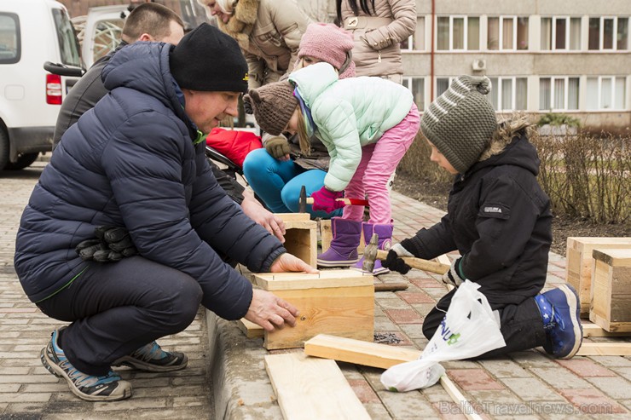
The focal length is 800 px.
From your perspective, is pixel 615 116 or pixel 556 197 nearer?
pixel 556 197

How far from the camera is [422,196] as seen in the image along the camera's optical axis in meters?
11.0

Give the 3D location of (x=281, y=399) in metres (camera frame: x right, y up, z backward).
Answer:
(-0.12, -0.68, -2.87)

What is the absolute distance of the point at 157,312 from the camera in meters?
3.26

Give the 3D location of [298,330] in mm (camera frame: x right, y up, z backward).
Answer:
(-78, -544, -3605)

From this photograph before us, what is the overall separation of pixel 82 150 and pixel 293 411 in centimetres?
137

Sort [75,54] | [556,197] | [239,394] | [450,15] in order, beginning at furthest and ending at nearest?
[450,15], [75,54], [556,197], [239,394]

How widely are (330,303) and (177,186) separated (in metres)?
0.91

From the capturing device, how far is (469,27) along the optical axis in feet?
125

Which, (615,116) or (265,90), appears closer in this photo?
(265,90)

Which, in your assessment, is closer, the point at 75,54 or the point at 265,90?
the point at 265,90

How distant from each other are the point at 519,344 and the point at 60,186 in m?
2.08

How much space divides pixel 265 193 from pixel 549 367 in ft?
10.8

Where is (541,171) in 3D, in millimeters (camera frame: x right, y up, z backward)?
(2381, 404, -8445)

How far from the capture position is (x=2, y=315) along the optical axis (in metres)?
4.90

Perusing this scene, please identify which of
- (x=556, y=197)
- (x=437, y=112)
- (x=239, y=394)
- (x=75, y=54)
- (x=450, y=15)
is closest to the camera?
(x=239, y=394)

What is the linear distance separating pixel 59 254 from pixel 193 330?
5.20ft

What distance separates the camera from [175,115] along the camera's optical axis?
132 inches

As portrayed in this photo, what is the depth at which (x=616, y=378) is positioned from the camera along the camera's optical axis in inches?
130

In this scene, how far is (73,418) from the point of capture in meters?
3.30

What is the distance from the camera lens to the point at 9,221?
8305 millimetres

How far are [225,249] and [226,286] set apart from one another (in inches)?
22.9

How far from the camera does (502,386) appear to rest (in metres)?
3.17
